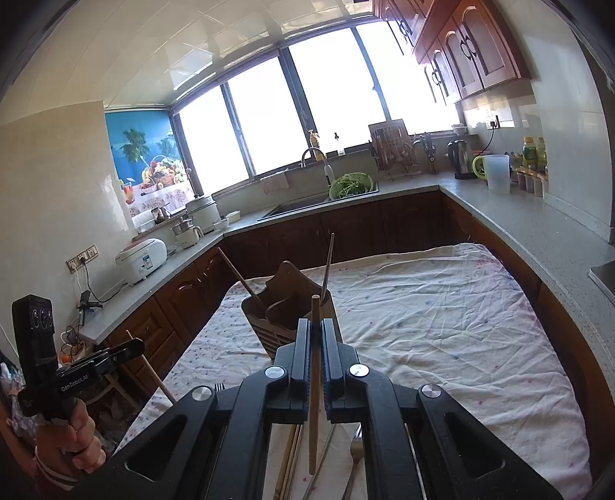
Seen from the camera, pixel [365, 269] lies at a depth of 24.4 inches.
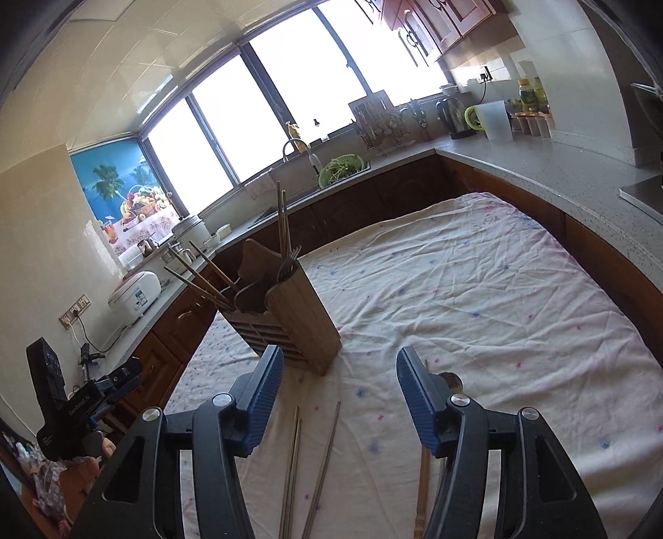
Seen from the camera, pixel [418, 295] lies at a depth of 14.5 inches.
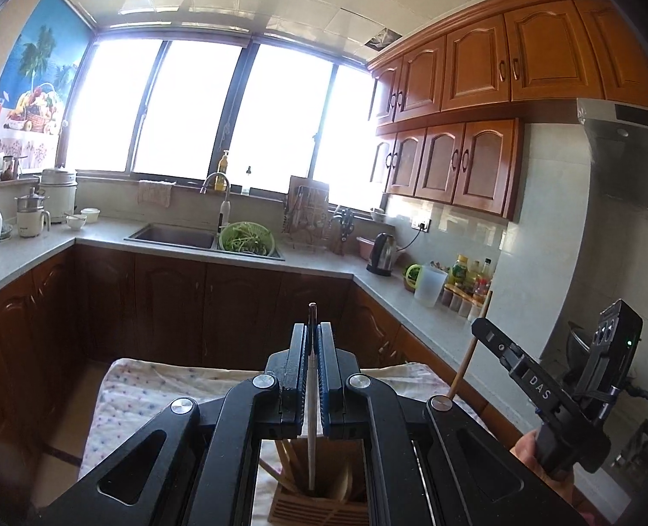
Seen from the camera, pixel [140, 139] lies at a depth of 54.9 inches.
